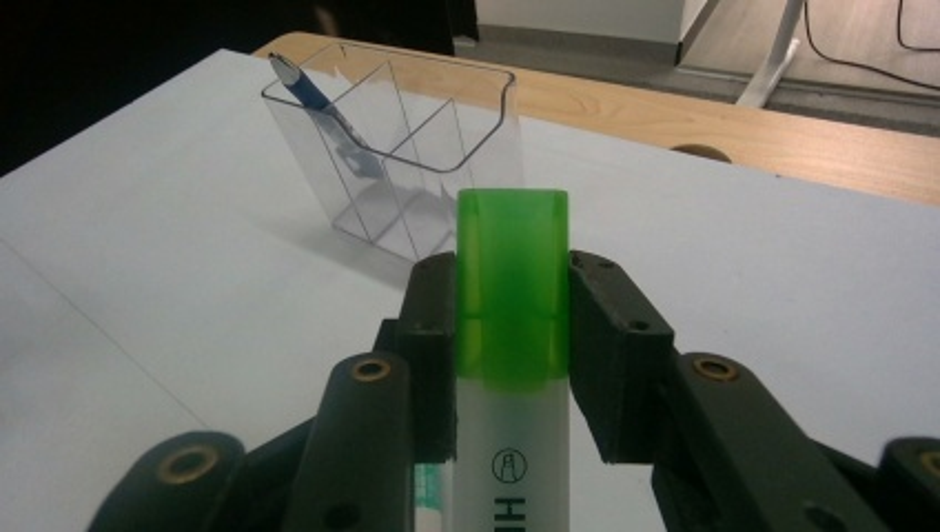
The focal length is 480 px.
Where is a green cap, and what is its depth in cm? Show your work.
Position in the image: (511, 220)
Opposite edges: (513, 189), (513, 389)
Apparent size = 389 − 189 = 200 px
Real size ≈ 3.9 cm
Distance from the camera = focal length × real size / apparent size = 480 × 3.9 / 200 = 9.4 cm
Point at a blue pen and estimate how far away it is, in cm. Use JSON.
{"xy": [364, 162], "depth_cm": 23.9}
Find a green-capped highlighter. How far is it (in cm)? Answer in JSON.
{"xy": [511, 466], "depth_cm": 9.2}
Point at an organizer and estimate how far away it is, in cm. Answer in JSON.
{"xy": [422, 140], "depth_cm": 24.5}
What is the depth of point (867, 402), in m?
0.200
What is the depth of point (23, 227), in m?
0.393
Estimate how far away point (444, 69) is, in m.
0.251
